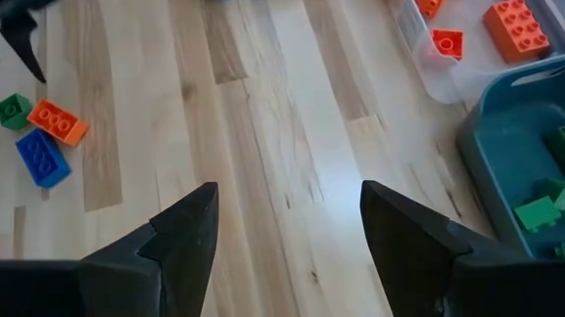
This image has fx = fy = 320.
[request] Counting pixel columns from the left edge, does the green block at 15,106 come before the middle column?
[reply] yes
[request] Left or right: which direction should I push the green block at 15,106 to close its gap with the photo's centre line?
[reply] right
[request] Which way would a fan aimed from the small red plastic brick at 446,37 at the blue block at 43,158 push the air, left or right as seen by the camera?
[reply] left
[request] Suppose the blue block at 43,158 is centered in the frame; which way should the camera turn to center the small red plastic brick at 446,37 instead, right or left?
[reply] right
